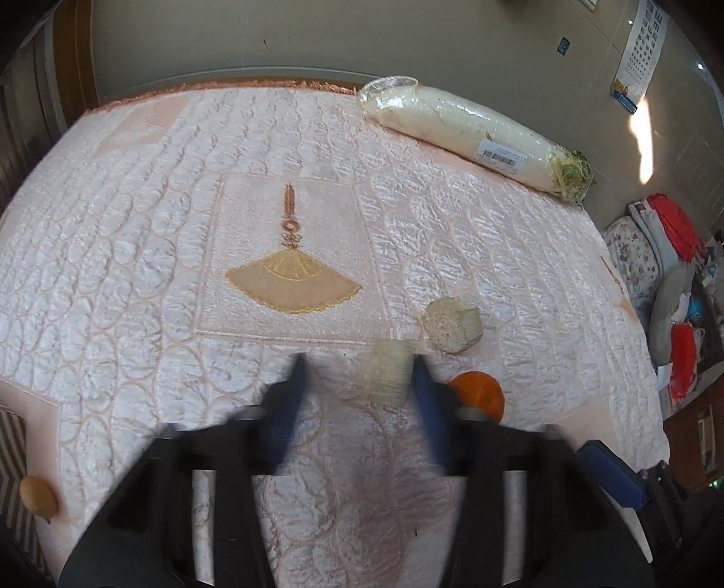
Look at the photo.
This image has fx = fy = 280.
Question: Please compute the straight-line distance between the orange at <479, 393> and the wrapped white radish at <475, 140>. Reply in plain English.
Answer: Going straight from the orange at <479, 393> to the wrapped white radish at <475, 140> covers 9.9 inches.

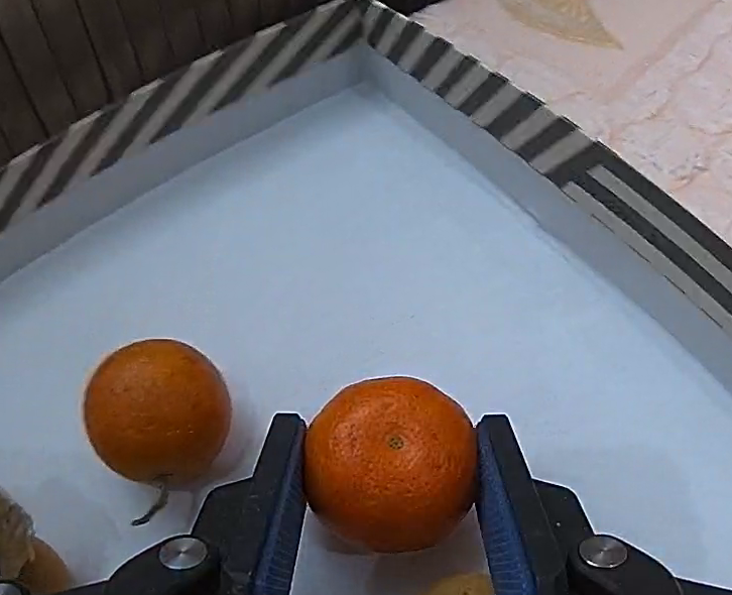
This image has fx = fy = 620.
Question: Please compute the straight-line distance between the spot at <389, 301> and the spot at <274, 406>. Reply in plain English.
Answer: Going straight from the spot at <389, 301> to the spot at <274, 406> covers 1.6 inches.

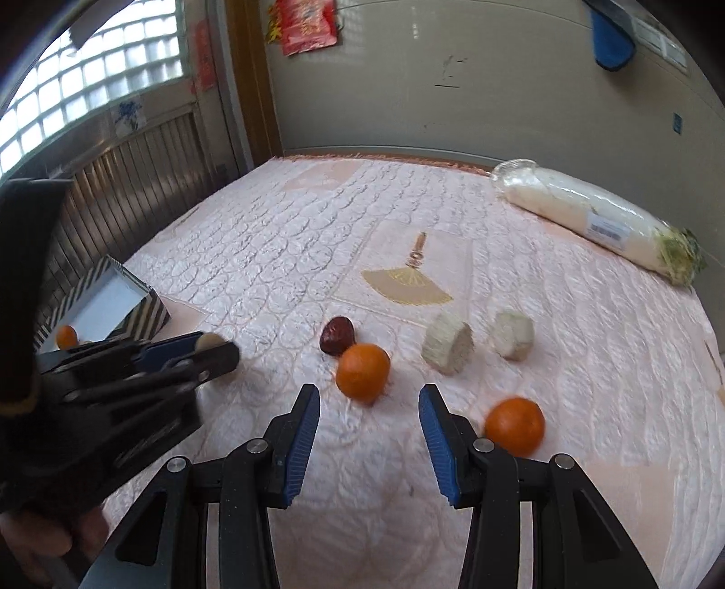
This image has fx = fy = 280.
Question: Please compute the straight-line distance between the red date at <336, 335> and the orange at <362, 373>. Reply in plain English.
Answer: Going straight from the red date at <336, 335> to the orange at <362, 373> covers 1.6 inches.

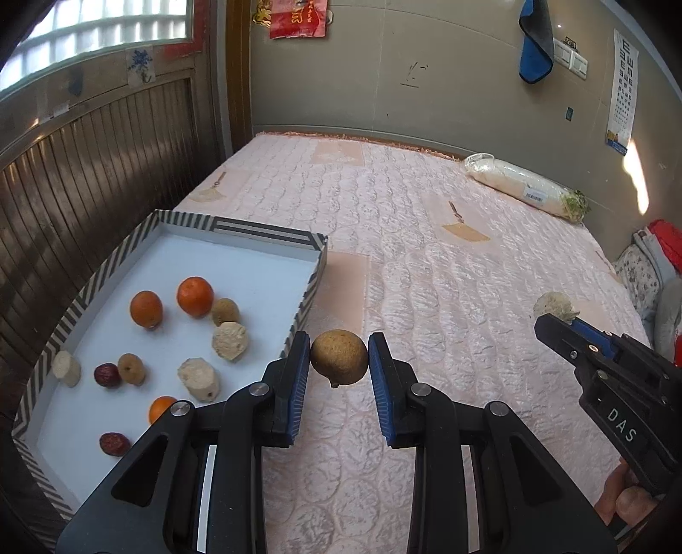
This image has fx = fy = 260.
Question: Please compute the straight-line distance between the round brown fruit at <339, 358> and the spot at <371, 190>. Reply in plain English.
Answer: Going straight from the round brown fruit at <339, 358> to the spot at <371, 190> covers 12.8 inches.

